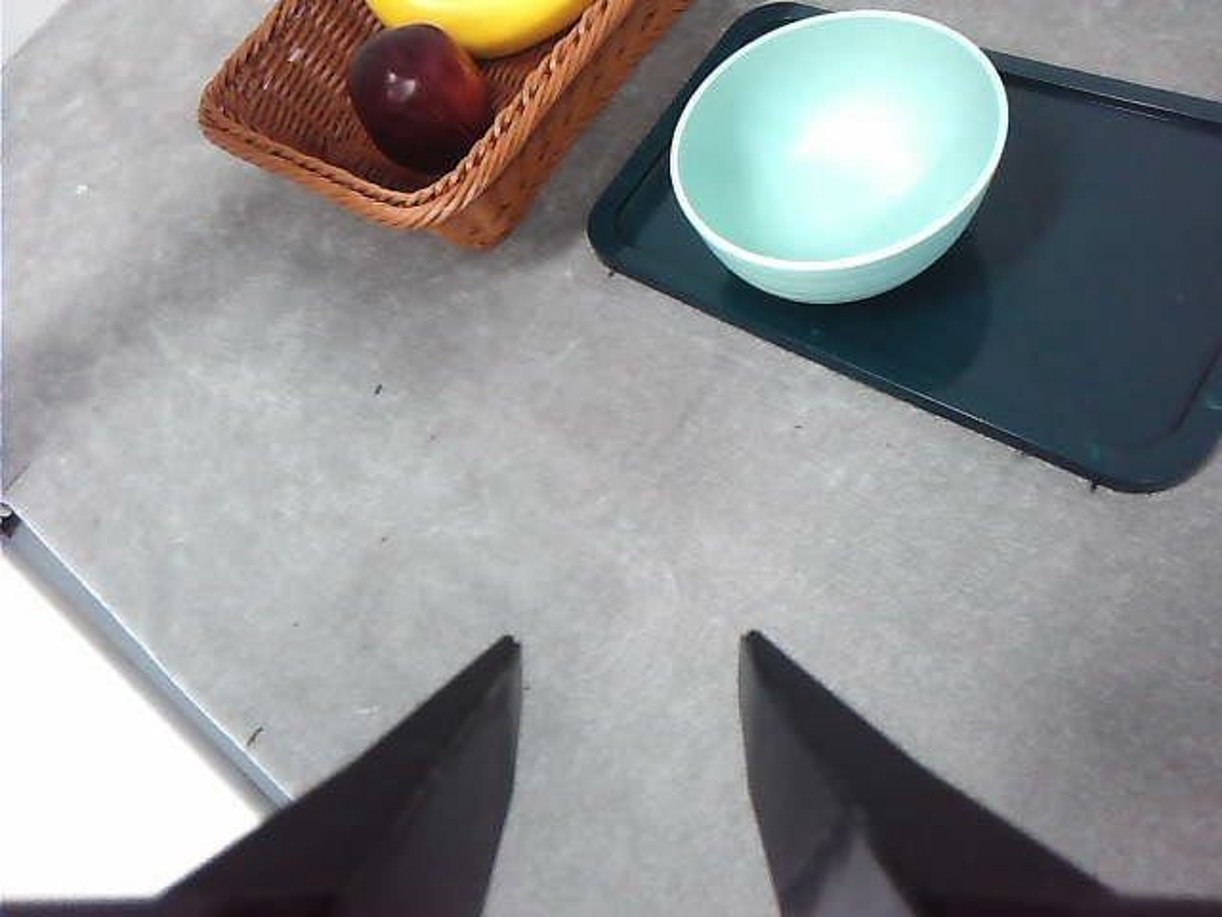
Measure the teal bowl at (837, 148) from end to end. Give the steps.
Real span ≈ 12.0 cm
Endpoints: (712, 251), (975, 48)
Span in the image = √((975 − 712)² + (251 − 48)²) = 332 px
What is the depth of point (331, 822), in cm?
7.6
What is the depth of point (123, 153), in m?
0.543
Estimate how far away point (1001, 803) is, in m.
0.264
